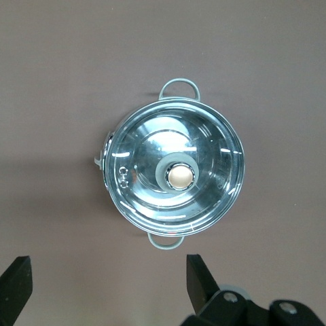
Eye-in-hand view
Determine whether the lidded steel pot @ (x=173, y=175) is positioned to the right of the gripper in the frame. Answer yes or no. Yes
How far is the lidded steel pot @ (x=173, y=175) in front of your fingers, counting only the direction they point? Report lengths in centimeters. 24.1 cm
